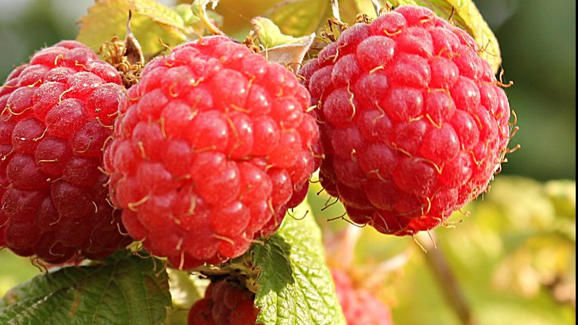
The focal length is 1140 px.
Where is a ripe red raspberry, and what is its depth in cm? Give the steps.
Location: (407, 120)
Opposite edges: (393, 11), (419, 230)
Size in pixels = sqrt((419 - 393)^2 + (230 - 11)^2) = 221 px
Physical size ≈ 2.0 cm
Depth = focal length * physical size / size in pixels = 1140 * 2.0 / 221 = 10.3 cm
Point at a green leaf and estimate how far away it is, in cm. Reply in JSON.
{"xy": [304, 324], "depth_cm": 11.0}
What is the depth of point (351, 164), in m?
0.104
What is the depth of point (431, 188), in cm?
10.4
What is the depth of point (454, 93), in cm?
10.6
